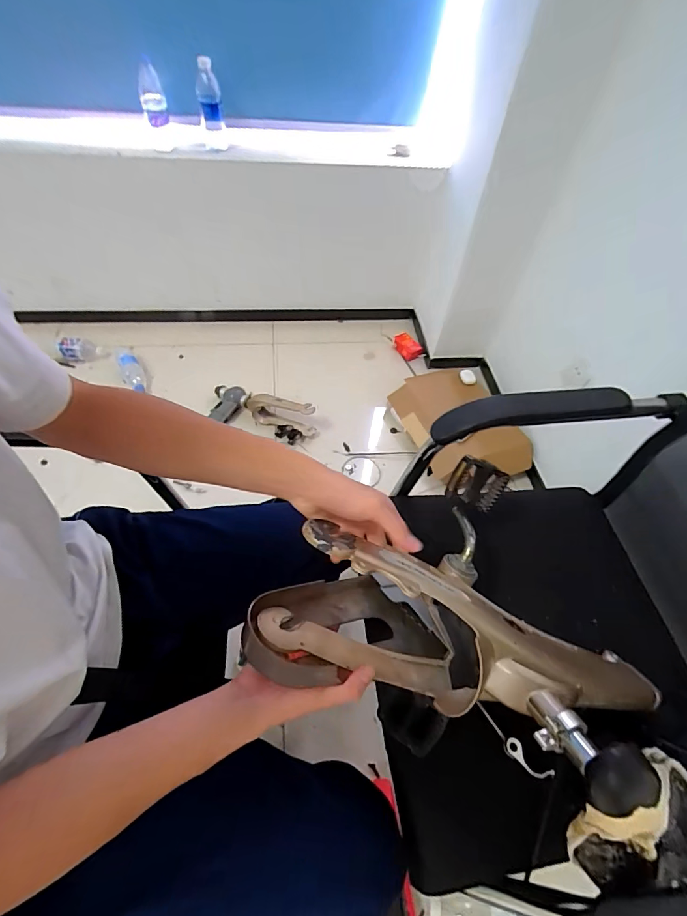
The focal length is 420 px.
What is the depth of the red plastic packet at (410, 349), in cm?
162.3
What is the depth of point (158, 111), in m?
1.156
